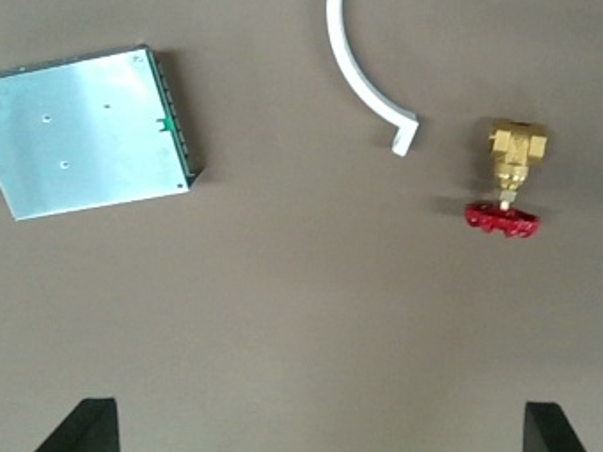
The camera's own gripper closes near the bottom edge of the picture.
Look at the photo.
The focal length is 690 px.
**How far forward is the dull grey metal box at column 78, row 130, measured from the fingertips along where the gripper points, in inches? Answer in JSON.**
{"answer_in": 11}

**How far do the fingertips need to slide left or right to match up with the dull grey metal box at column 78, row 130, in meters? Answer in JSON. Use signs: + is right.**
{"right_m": -0.18}

